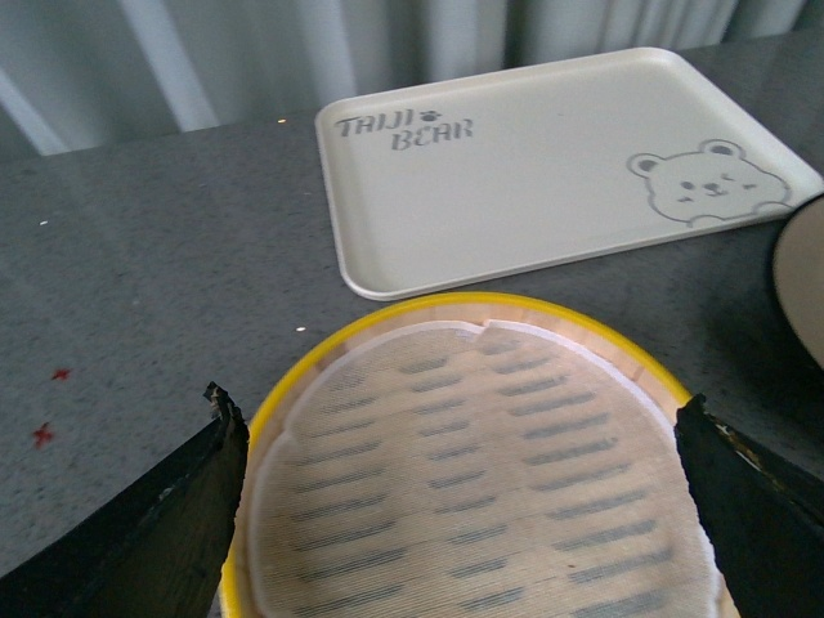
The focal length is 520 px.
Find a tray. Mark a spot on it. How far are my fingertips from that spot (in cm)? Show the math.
Where the fingertips would meet: at (456, 424), depth: about 10.2 cm
Tray: at (507, 173), depth: about 46.4 cm
Ahead = object depth - fingertip depth = 46.4 - 10.2 = 36.2 cm
Right of the fingertips: about 7.8 cm
Down from the fingertips: about -15.1 cm
Total distance = sqrt(ahead^2 + right^2 + down^2) = sqrt(36.2^2 + 7.8^2 + (-15.1)^2) = 40.0 cm
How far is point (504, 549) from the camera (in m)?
0.236
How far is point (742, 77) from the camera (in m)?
0.533
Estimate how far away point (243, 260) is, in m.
0.415
